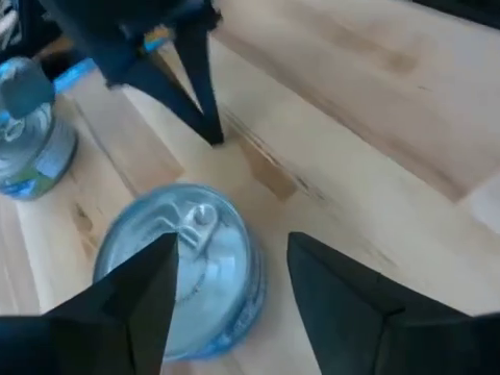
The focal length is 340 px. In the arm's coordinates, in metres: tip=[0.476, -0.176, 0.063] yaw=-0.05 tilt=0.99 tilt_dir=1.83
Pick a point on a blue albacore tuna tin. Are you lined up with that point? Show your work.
Blue albacore tuna tin: pixel (221, 280)
Where the gripper would land if lowered vertically: (288, 300)
Error right in the picture ≈ -0.021 m
Error up in the picture ≈ 0.004 m
Picture right, in the arm's axes = (cos(yaw), sin(yaw)) = (cos(-0.05), sin(-0.05)) = (0.999, -0.050)
Picture up, in the arm's axes = (-sin(yaw), cos(yaw)) = (0.050, 0.999)
Move = error right * picture right + error up * picture up = -0.021 * (0.999, -0.050) + 0.004 * (0.050, 0.999) = (-0.021, 0.005) m
Goal = tip + move = (0.476, -0.176) + (-0.021, 0.005) = (0.455, -0.171) m
Distance to move = sqrt((-0.021)^2 + 0.005^2) = 0.022 m
Lined up (within 0.02 m)? 0.022 >= 0.02, so no
